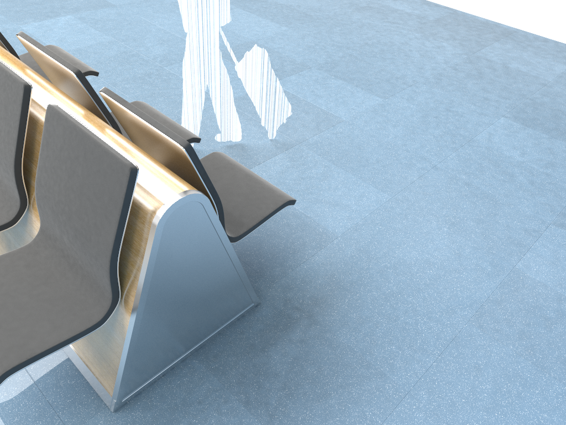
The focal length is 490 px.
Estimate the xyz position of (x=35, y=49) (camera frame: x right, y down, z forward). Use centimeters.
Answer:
(-99, -65, 197)

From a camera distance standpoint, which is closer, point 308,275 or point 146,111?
point 308,275

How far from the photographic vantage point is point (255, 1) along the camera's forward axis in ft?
17.5

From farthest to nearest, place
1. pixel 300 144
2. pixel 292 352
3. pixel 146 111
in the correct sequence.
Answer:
pixel 300 144 > pixel 146 111 > pixel 292 352

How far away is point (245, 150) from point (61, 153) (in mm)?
1594

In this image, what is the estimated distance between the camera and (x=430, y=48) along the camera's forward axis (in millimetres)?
4655

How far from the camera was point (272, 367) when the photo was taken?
1933 mm

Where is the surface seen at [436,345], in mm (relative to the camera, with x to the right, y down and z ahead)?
(649, 558, 2068)

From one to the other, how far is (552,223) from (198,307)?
2.07 meters

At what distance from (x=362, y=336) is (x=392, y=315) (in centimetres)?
19

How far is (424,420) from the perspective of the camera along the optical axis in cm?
181

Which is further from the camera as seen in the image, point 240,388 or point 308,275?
point 308,275

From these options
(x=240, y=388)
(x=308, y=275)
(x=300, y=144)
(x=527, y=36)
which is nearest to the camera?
(x=240, y=388)

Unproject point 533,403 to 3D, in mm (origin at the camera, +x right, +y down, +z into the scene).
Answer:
(967, 735, 1892)

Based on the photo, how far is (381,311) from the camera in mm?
2183

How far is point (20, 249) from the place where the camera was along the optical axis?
5.90 feet

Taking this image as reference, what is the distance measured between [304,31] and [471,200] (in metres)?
2.70

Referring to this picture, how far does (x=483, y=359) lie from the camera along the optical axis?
79.9 inches

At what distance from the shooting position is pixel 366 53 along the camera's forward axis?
4452mm

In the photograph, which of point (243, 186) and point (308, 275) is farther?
point (308, 275)

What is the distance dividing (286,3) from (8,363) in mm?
4877

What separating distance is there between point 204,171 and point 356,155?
5.66ft

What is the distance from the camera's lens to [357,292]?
2260mm
